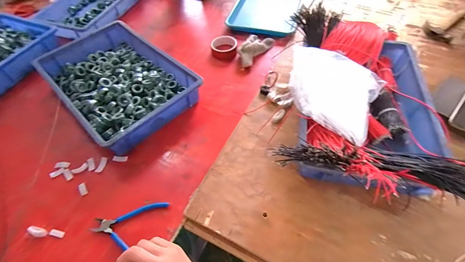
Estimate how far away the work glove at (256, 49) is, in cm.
79.3
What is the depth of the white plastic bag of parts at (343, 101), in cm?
57.1
